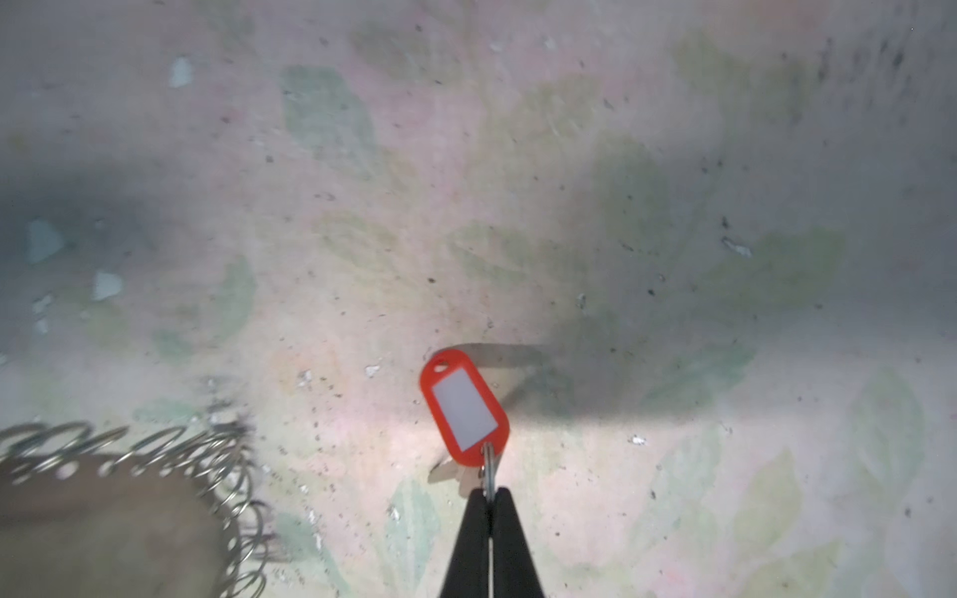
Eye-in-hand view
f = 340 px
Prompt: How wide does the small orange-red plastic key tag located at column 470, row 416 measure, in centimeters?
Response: approximately 2.3 cm

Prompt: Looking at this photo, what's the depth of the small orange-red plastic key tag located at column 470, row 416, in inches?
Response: approximately 4.8 in

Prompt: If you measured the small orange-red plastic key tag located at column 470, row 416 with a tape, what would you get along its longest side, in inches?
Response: approximately 1.5 in

